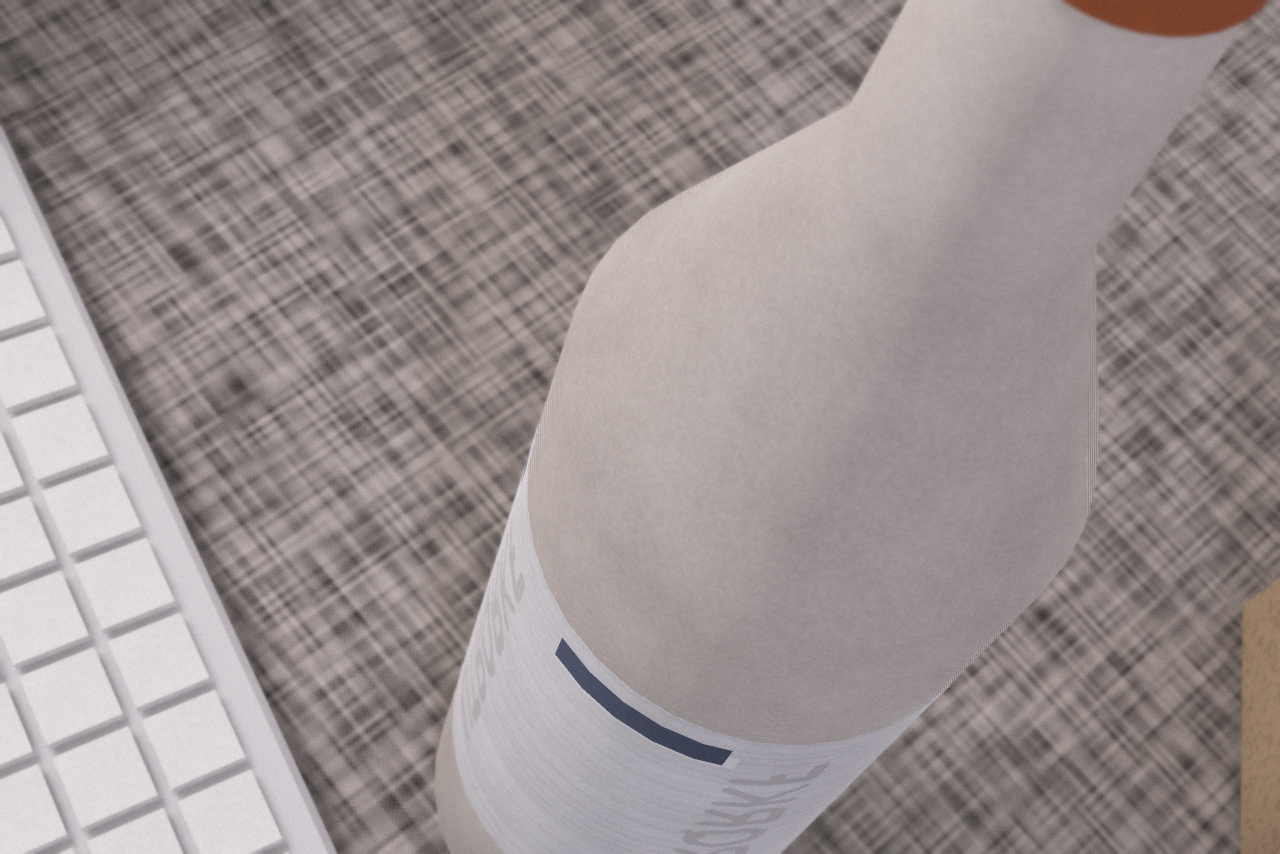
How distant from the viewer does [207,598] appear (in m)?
0.41

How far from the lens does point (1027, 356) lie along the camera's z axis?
0.21 metres

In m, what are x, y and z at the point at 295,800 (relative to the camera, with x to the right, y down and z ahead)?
(-0.072, 0.078, 0.393)

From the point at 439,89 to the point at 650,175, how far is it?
0.198 ft

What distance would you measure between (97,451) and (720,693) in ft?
0.68

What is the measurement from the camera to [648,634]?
0.26m

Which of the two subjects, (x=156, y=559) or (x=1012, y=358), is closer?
(x=1012, y=358)

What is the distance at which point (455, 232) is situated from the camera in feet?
1.57

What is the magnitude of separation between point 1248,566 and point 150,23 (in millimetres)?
316

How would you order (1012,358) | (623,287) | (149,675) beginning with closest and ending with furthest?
(1012,358)
(623,287)
(149,675)

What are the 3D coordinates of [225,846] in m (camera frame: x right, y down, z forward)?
(-0.084, 0.085, 0.383)

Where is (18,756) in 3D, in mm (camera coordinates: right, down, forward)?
(-126, 67, 383)

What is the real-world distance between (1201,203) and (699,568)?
339mm

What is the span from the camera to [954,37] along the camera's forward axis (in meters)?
0.18

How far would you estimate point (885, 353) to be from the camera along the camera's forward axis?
212 millimetres

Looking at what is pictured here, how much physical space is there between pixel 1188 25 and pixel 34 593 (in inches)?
11.85

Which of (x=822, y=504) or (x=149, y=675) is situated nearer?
(x=822, y=504)

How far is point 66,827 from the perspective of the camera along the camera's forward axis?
381 mm

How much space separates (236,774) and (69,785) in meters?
0.03

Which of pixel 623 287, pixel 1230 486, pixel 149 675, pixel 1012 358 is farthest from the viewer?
pixel 1230 486

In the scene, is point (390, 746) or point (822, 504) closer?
point (822, 504)

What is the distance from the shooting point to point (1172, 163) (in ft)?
1.76

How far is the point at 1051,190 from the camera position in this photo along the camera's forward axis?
0.616 feet
